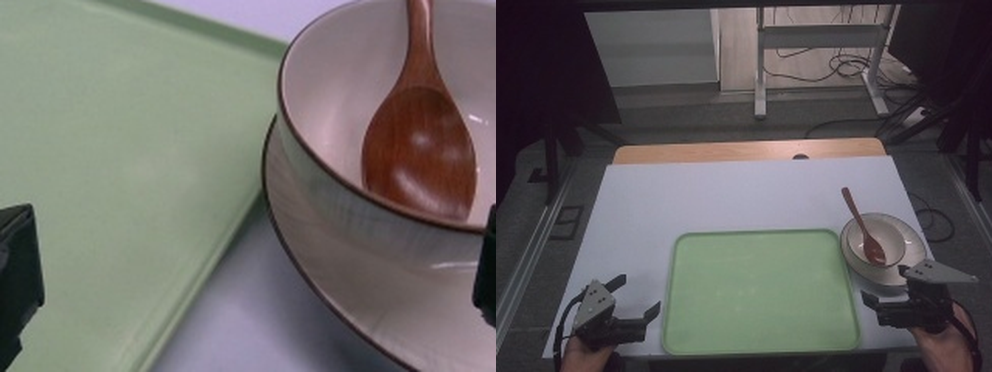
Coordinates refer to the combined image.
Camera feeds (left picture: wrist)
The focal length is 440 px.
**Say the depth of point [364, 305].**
17.6cm

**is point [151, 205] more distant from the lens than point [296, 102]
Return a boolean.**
true

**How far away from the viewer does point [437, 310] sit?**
17.6cm

